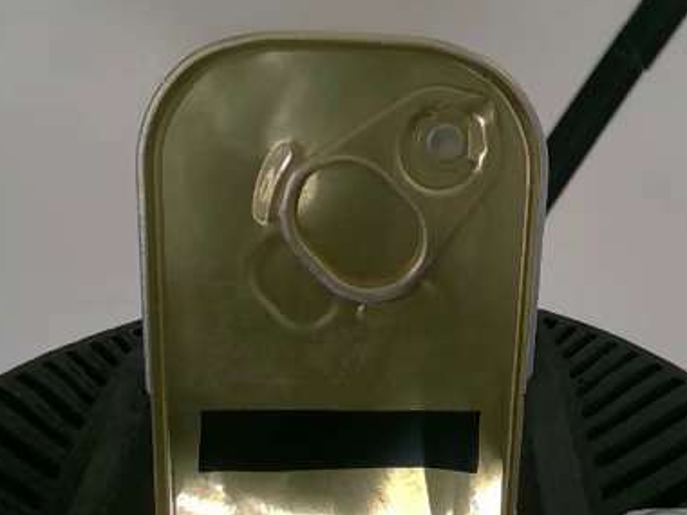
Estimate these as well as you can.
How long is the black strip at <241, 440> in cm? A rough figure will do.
Best guess, 4 cm.

